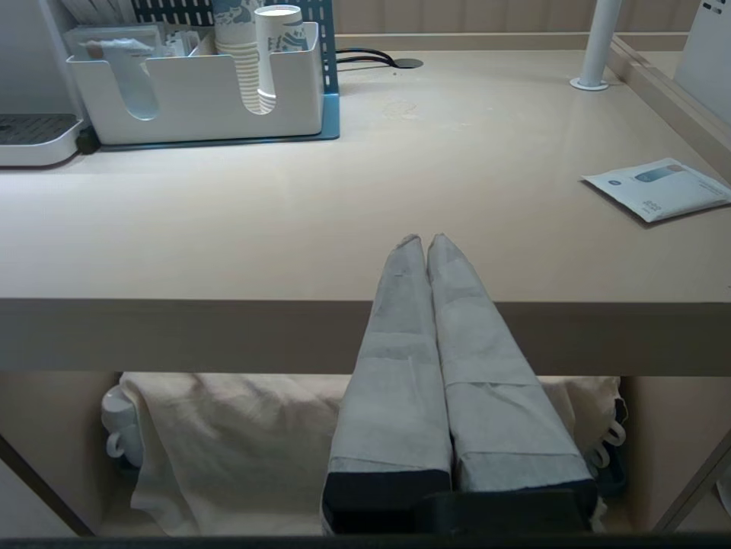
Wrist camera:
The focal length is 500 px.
Operator: What depth does the camera see the table at pixel (x=276, y=229) at?
Robot: 0.478 m
Operator: Please determine how far apart the table at pixel (x=276, y=229) and the surface at (x=604, y=53) are.
Robot: 0.568 m
Operator: Please tell me the depth of the surface at (x=716, y=242) as seen from the camera.
Robot: 0.437 m
Operator: Estimate the distance between the camera and the surface at (x=39, y=146).
Robot: 0.583 m
Operator: Which is nearer to us in this shot, the surface at (x=604, y=53) or the surface at (x=383, y=155)?
Robot: The surface at (x=383, y=155)
Operator: Range to the surface at (x=533, y=186)?
Robot: 0.525 m
